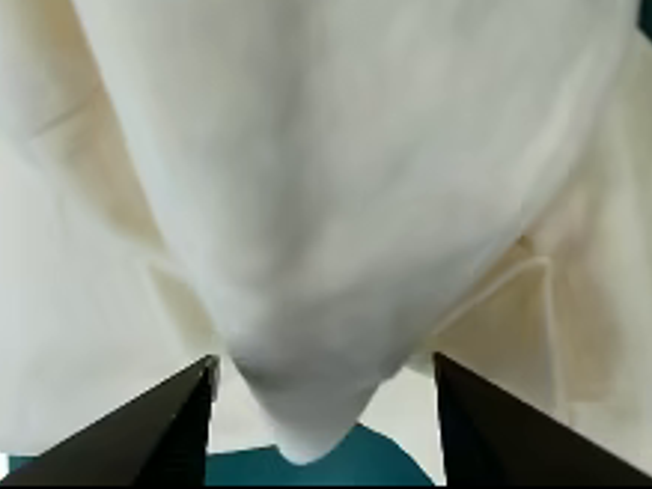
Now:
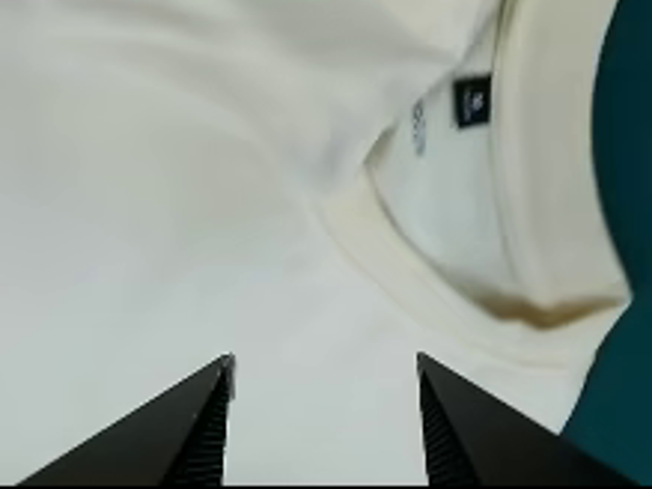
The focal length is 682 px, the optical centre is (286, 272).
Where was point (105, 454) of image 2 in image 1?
on the gripper
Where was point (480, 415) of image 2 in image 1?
on the gripper
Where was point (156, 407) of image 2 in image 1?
on the gripper
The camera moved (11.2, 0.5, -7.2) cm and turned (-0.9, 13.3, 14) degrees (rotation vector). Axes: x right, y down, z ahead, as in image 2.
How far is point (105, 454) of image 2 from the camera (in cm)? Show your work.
In image 1: it moves with the camera, so can't triangulate
Depth ≈ 11.4 cm
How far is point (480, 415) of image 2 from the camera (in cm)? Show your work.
In image 1: it moves with the camera, so can't triangulate
Depth ≈ 12.7 cm
